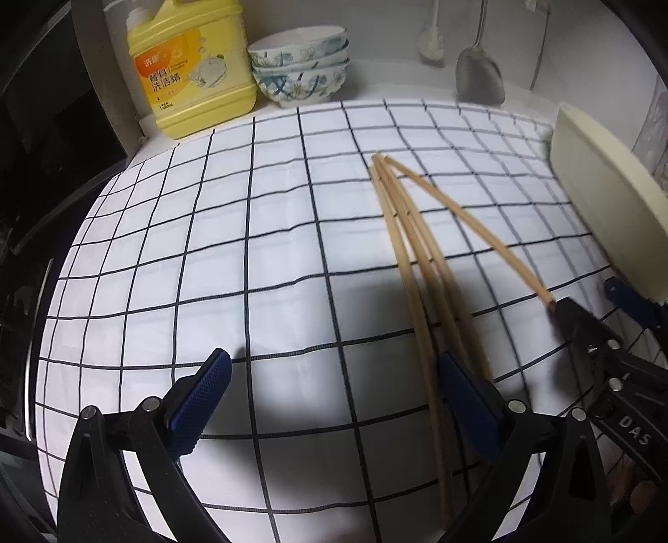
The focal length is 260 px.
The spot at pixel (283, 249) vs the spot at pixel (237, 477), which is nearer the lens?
The spot at pixel (237, 477).

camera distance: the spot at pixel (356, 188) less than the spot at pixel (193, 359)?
No.

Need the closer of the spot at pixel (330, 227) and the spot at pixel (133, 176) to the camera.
The spot at pixel (330, 227).

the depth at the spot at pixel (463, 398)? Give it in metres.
0.080 m.

